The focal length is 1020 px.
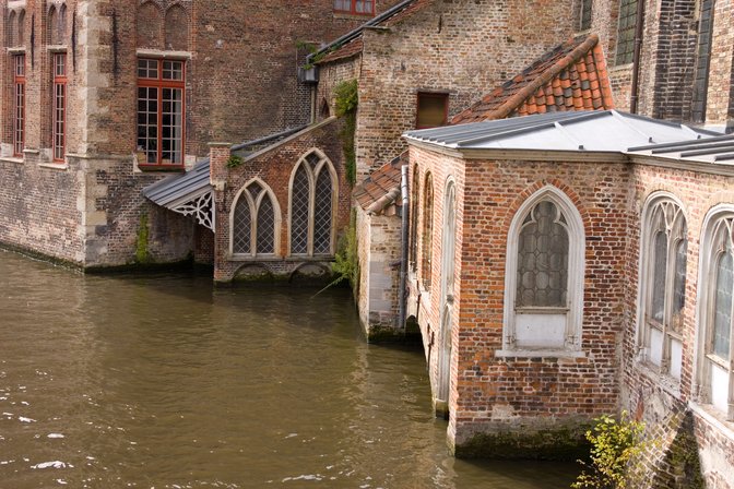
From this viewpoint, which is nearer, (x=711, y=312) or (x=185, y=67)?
(x=711, y=312)

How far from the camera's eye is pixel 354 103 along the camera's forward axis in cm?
2002

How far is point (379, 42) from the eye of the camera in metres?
18.9

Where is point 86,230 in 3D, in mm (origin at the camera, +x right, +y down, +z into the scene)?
(-6096, -297, 22109)

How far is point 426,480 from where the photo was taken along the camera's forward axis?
405 inches

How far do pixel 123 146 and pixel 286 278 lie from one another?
4776mm

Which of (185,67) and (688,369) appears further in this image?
(185,67)

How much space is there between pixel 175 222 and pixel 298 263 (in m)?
3.52

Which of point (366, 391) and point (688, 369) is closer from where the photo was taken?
point (688, 369)

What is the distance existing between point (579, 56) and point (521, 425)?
8.03m

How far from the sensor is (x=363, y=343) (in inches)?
650

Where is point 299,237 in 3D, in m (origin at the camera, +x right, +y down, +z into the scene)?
(-1.40, -0.15, 21.23)

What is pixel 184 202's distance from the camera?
2067cm

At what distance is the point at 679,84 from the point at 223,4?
1209 centimetres

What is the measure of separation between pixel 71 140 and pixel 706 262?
676 inches

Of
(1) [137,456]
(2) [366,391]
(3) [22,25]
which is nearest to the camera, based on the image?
(1) [137,456]

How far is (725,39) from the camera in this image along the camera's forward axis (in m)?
12.6

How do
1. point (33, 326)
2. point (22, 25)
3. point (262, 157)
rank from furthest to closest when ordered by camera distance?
point (22, 25), point (262, 157), point (33, 326)

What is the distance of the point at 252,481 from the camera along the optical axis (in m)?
10.3

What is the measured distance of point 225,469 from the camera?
10641 millimetres

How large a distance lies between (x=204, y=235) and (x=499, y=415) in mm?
13769

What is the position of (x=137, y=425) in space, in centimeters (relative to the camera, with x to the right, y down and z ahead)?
(-274, 216, 1212)

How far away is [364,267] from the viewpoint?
17.5 metres
